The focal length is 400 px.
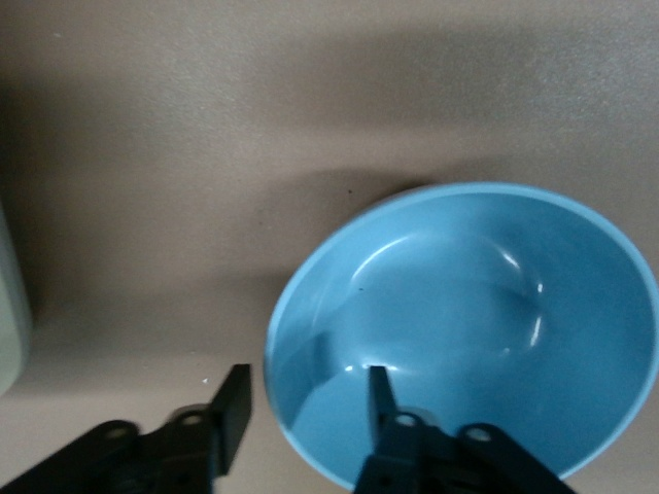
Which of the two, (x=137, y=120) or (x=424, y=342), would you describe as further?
(x=424, y=342)

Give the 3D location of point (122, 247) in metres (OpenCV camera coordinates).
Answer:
(-0.092, -0.002, 0.174)

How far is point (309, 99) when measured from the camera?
15.2 centimetres

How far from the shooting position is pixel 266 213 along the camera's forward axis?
0.554 ft

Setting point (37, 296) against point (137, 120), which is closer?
point (137, 120)

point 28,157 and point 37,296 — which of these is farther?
point 37,296

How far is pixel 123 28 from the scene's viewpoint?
0.14 meters

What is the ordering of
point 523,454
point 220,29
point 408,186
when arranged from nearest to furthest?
point 523,454 < point 220,29 < point 408,186

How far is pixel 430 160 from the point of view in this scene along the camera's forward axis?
16.0cm

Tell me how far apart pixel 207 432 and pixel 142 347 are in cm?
10.2

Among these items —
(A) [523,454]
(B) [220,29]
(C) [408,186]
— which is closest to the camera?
(A) [523,454]

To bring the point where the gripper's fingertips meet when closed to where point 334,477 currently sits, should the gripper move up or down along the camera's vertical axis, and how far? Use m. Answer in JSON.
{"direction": "down", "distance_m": 0.020}

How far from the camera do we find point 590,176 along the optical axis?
163mm

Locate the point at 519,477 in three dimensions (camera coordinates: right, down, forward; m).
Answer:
(0.043, 0.052, 0.091)

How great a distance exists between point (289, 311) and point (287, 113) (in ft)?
0.25

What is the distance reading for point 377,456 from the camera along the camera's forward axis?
0.09m

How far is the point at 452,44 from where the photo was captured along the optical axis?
5.70 inches

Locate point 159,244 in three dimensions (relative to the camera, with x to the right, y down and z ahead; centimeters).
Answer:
(-7.6, -0.3, 17.4)

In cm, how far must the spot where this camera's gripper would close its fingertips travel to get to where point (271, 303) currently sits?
4.7

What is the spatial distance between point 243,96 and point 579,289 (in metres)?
0.15

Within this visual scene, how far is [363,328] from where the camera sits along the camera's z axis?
17.8 centimetres

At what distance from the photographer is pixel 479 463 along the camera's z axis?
0.10 metres

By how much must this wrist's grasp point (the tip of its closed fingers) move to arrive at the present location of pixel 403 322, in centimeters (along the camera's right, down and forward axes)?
(4.2, -3.0, 1.6)

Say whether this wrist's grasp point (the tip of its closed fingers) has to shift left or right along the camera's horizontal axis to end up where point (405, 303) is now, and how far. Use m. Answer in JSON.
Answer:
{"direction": "right", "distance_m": 0.042}

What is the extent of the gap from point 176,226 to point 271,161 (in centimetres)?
5.1

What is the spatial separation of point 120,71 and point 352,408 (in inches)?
6.40

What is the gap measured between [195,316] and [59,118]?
0.10 metres
